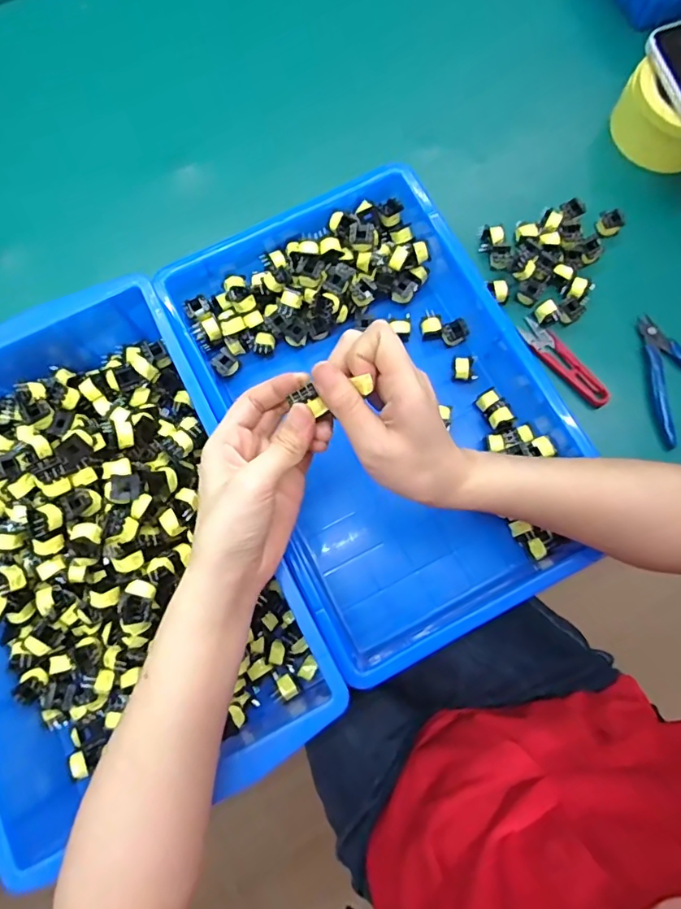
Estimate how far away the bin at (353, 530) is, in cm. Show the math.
Edge pixels: (289, 211), (491, 618)
Real size ≈ 37.5 cm
Size in pixels = √((491 − 289)² + (618 − 211)²) = 454 px
Focal length ≈ 520 px
Depth = focal length × real size / size in pixels = 520 × 37.5 / 454 = 43.0 cm
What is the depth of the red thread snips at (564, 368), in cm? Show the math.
Edge pixels: (522, 321), (604, 406)
Real size ≈ 10.8 cm
Size in pixels = √((604 − 522)² + (406 − 321)²) = 118 px
Depth = focal length × real size / size in pixels = 520 × 10.8 / 118 = 47.6 cm
